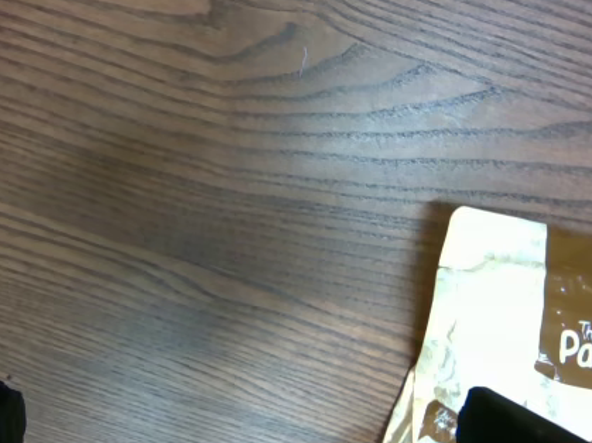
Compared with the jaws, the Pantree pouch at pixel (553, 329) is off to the right.
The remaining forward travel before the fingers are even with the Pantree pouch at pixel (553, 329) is 0.09 m.
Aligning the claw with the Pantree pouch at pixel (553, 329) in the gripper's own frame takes 0.13 m right and 0.04 m down.
